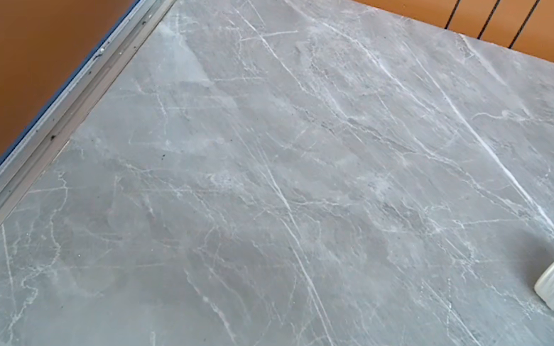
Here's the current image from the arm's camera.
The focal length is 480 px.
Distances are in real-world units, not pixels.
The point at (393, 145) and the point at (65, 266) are 28 centimeters apart.
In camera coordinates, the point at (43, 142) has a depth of 41 centimeters.
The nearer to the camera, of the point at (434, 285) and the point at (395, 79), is the point at (434, 285).
